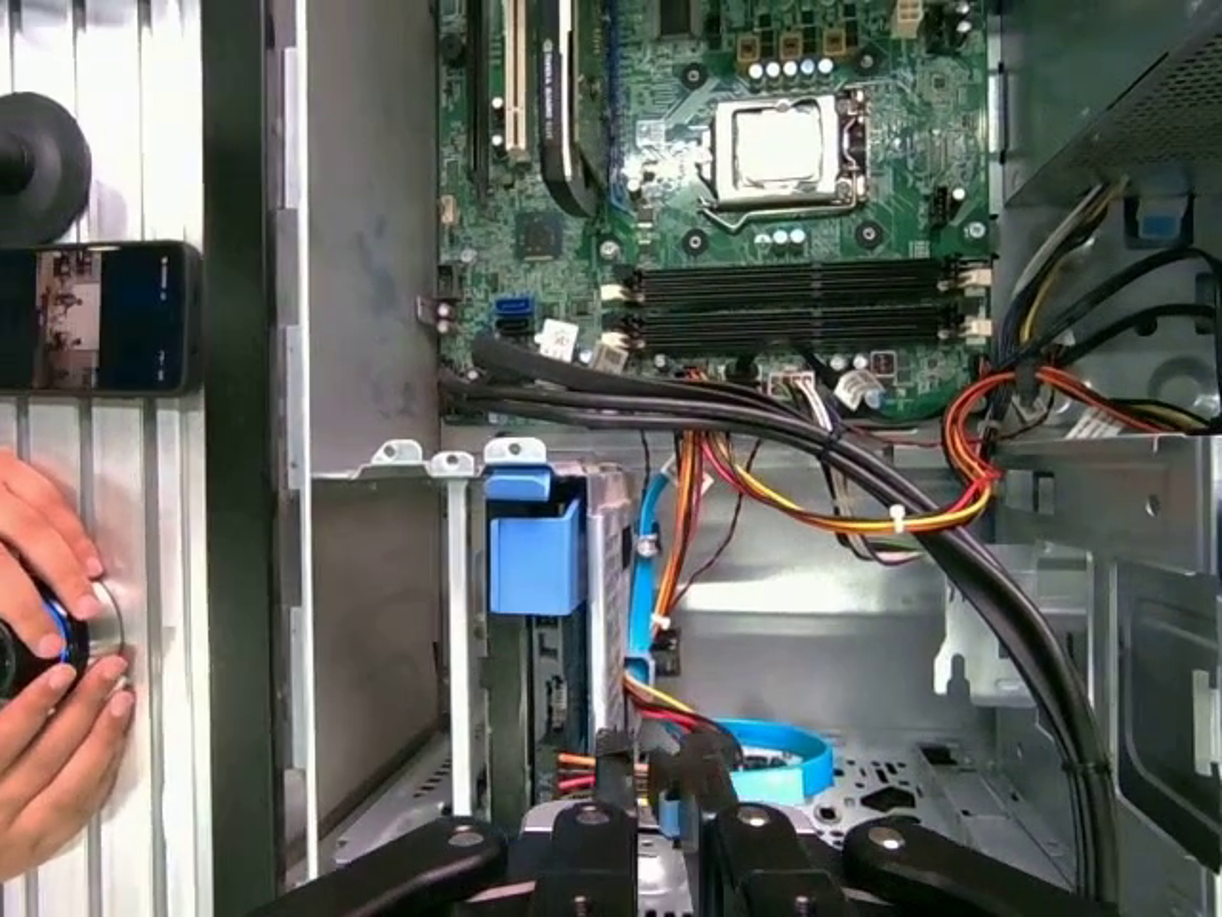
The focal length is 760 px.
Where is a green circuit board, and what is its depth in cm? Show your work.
Position in the image: (510, 243)
Endpoints: (440, 185), (988, 185)
Size in pixels = 988 - 440 = 548 px
True size ≈ 24.6 cm
Distance = focal length * true size / size in pixels = 760 * 24.6 / 548 = 34.1 cm
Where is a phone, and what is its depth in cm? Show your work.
Position in the image: (100, 319)
Endpoints: (100, 245), (100, 394)
Size in pixels = 394 - 245 = 149 px
True size ≈ 7.8 cm
Distance = focal length * true size / size in pixels = 760 * 7.8 / 149 = 39.8 cm
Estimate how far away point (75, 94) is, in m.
0.41
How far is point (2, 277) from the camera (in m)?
0.40
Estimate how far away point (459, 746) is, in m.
0.21
